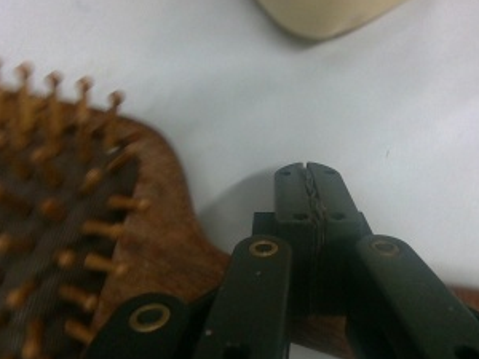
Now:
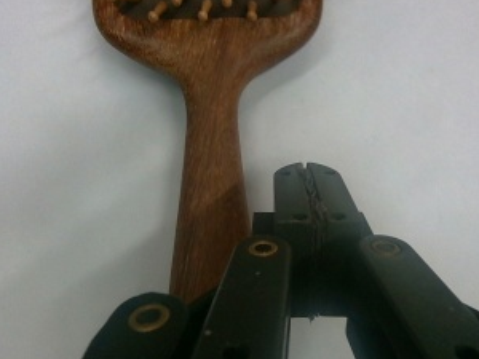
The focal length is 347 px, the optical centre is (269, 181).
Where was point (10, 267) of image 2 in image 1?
out of view
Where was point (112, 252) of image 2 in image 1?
out of view
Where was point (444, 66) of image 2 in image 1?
out of view
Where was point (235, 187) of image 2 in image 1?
moved
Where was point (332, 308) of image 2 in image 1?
on the gripper
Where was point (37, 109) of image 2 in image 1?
out of view
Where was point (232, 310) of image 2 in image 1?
on the gripper
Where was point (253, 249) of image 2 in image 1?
on the gripper
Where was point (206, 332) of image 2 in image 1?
on the gripper
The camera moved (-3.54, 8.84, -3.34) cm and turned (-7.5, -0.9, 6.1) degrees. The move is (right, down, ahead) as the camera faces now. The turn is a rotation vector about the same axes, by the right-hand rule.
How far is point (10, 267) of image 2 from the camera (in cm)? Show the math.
Same point in image 1: out of view, so can't triangulate
Depth by eye ≈ 11.7 cm
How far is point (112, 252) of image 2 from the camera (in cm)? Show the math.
Same point in image 1: out of view, so can't triangulate
Depth by eye ≈ 12.0 cm
